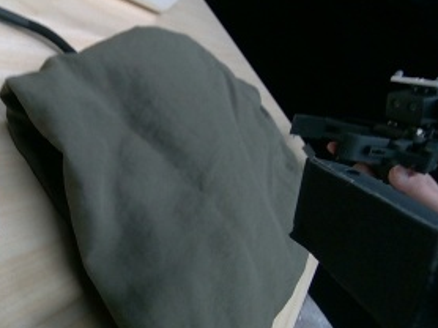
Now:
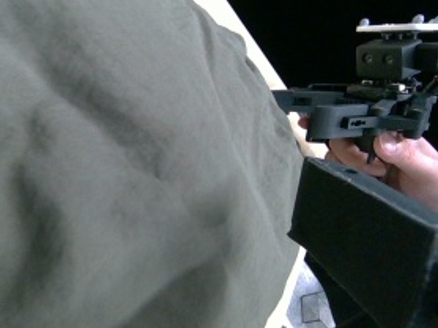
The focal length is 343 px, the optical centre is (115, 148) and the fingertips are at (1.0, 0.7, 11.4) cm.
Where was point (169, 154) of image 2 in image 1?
[208, 175]
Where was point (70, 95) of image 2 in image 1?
[142, 133]
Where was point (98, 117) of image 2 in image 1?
[161, 149]
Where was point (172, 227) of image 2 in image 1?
[212, 225]
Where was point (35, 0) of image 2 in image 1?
[121, 69]
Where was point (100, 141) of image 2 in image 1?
[163, 165]
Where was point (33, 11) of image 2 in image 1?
[120, 76]
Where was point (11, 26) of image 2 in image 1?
[105, 85]
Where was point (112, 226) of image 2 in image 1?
[175, 220]
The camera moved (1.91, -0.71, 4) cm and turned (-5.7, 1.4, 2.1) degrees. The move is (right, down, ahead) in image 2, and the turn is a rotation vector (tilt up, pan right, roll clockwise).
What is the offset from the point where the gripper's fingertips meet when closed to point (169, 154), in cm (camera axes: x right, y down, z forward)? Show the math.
In image 1: (208, 175)
Lens distortion: small
With the camera's turn undone = (208, 175) rotated by (5.7, -1.4, -2.1) degrees = (199, 138)
Shift in x = 199 − 169 = 30 px
Pixels from centre = 199 − 115 = 84 px
Depth = (focal length × move right − pixels from centre × move ahead) / shift = (343 × 1.91 − 84 × 4) / 30 = (655.13 − 336) / 30 = 319.13 / 30 = 10.6 cm
Right of the camera = (x − centre x) × depth / focal length = (169 − 115) × 10.6 / 343 = 1.7 cm
Down from the camera = (y − centre y) × depth / focal length = (154 − 148) × 10.6 / 343 = 0.2 cm
From the fingertips = (right, down, depth) − fingertips = (1.7, 0.2, 10.6) − (1.0, 0.7, 11.4) = (0.7, -0.5, -0.8) cm
Between the fingers? yes
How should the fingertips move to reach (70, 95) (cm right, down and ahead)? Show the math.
In image 1: (142, 133)
Lens distortion: small
With the camera's turn undone = (142, 133) rotated by (5.7, -1.4, -2.1) degrees = (133, 98)
Shift in x = 133 − 70 = 63 px
Pixels from centre = 133 − 115 = 18 px
Depth = (focal length × move right − pixels from centre × move ahead) / shift = (343 × 1.91 − 18 × 4) / 63 = (655.13 − 72) / 63 = 583.13 / 63 = 9.3 cm
Right of the camera = (x − centre x) × depth / focal length = (70 − 115) × 9.3 / 343 = -1.2 cm
Down from the camera = (y − centre y) × depth / focal length = (95 − 148) × 9.3 / 343 = -1.4 cm
From the fingertips = (right, down, depth) − fingertips = (-1.2, -1.4, 9.3) − (1.0, 0.7, 11.4) = (-2.2, -2.1, -2.1) cm
Between the fingers? no
